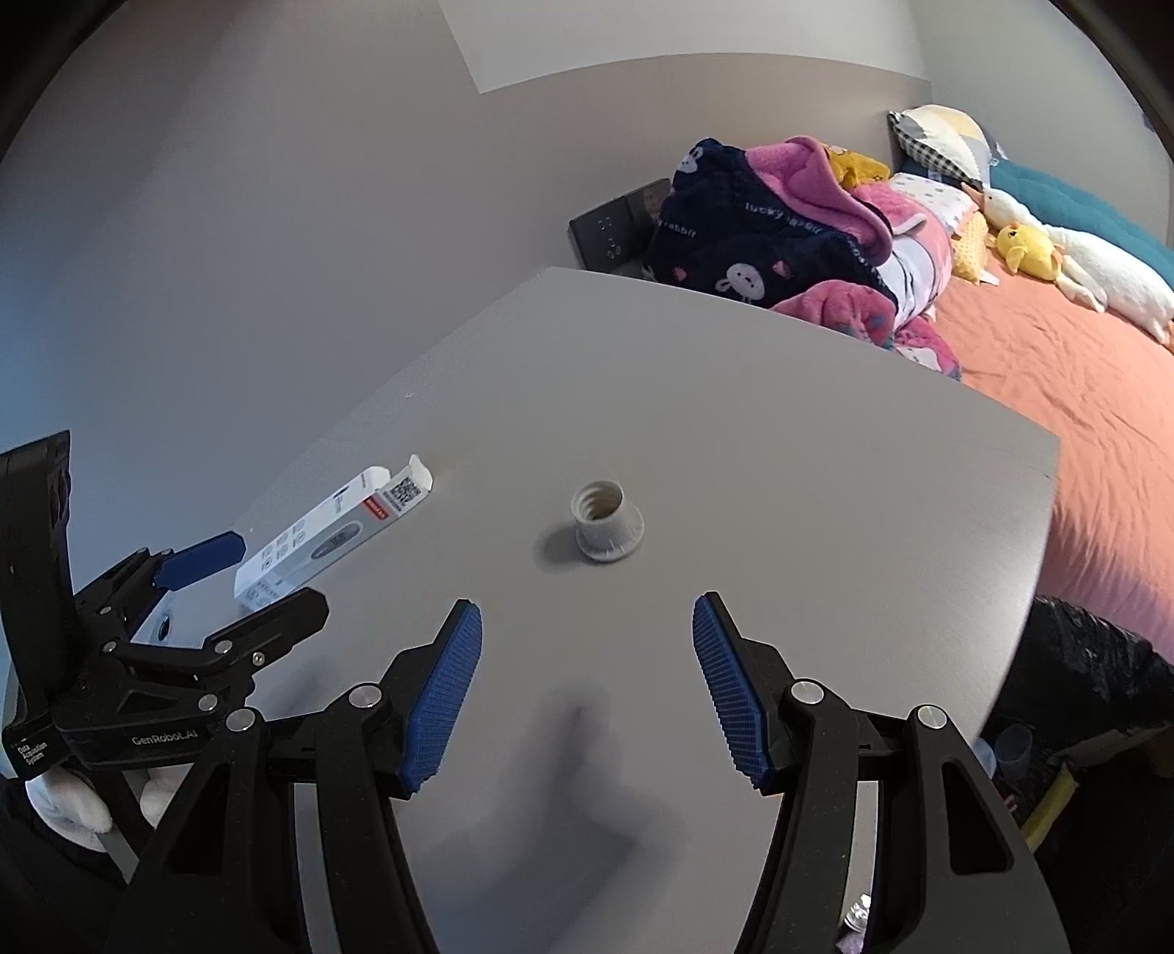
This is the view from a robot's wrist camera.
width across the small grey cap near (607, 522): 1.2 inches
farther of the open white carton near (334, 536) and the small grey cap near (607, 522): the open white carton
